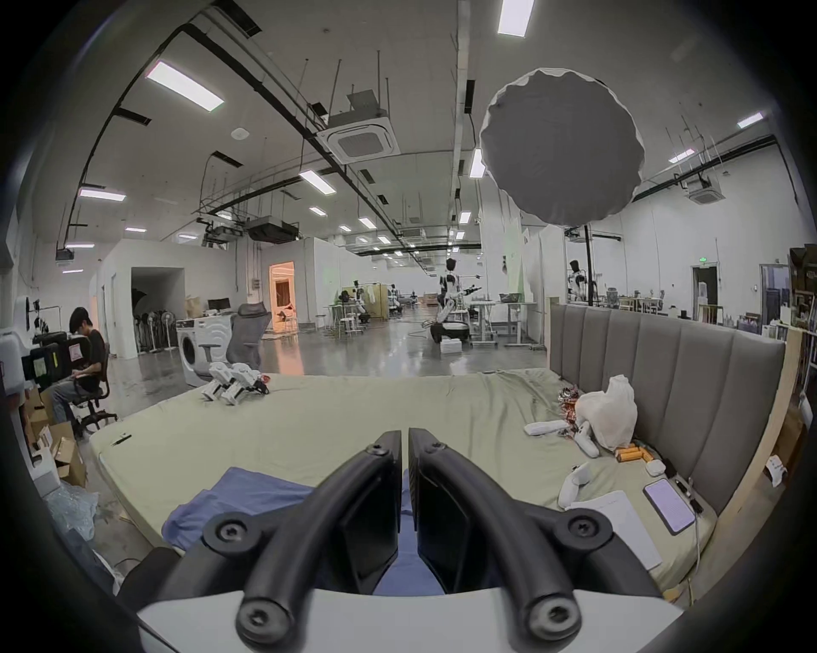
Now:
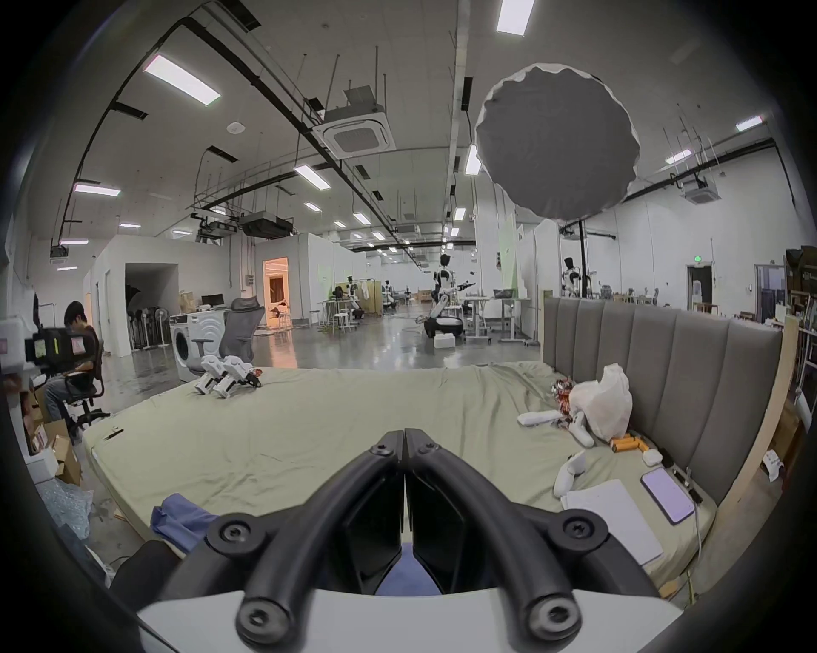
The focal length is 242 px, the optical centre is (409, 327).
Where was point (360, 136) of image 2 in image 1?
[364, 141]
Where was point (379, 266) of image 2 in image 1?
[385, 269]
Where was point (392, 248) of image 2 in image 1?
[398, 251]
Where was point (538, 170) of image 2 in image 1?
[544, 176]
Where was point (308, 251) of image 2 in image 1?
[314, 255]
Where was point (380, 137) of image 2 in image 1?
[384, 142]
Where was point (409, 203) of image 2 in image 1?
[415, 207]
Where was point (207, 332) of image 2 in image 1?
[214, 337]
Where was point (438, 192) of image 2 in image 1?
[442, 196]
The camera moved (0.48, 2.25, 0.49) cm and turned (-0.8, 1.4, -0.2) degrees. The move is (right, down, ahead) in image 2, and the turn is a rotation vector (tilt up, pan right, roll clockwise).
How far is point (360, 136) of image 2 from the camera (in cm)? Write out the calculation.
In image 1: (364, 141)
Lens distortion: too large to triangulate
Depth by eye ~ 278.4 cm
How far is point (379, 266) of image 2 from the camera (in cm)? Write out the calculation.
In image 1: (385, 269)
Lens distortion: small
Corrected for the turn = (385, 269) rotated by (0.8, -1.4, 0.2) degrees = (379, 265)
Shift in y = 265 - 266 = -1 px, too small to triangulate
Depth by eye ~ 745.3 cm
